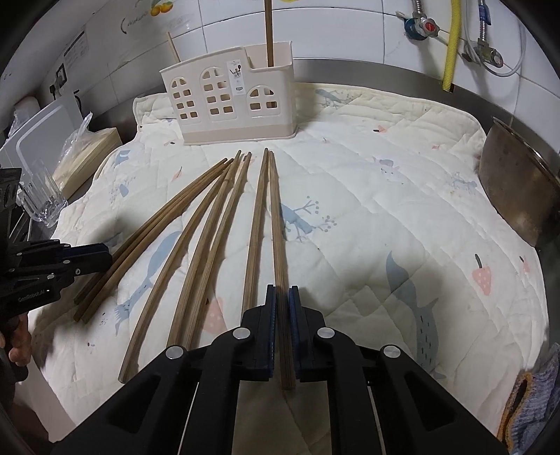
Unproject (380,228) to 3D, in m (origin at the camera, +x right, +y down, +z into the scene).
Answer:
(0.082, -0.008, 0.160)

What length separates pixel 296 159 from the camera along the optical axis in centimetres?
24.0

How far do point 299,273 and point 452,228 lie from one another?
0.150m

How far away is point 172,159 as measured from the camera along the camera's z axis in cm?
28.8

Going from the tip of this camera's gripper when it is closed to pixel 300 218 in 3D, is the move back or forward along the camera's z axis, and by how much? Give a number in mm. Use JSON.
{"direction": "forward", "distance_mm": 46}

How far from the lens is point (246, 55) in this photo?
18.9cm

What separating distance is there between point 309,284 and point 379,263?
0.171 ft

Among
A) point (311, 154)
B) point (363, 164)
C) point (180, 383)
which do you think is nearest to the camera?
point (180, 383)

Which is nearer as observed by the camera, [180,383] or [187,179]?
[180,383]

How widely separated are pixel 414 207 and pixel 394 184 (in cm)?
3.6

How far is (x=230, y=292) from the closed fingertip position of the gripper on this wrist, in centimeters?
3.5

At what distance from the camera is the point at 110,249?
0.178m

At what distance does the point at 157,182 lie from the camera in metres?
0.247

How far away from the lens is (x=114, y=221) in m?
0.208

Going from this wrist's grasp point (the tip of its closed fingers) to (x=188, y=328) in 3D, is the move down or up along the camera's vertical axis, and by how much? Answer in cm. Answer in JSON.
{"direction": "down", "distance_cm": 2.1}

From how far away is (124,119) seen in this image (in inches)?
15.87

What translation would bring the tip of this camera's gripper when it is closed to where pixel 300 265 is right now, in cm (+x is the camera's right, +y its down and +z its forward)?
(1.3, -1.8, 1.7)

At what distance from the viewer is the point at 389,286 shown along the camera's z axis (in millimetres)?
127

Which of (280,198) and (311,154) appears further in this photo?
(311,154)

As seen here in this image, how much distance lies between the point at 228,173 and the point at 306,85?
22.3 cm

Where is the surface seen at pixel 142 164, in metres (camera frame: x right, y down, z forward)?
(-0.231, -0.125, 0.296)

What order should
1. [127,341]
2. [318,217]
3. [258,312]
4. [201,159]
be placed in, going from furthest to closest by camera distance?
1. [201,159]
2. [318,217]
3. [127,341]
4. [258,312]

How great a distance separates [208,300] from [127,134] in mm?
588

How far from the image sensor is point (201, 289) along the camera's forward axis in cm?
13.7

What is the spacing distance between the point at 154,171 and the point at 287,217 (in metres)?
0.230

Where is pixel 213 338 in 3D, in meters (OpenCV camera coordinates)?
(-0.040, 0.061, 0.117)

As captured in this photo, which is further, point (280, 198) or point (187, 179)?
point (187, 179)
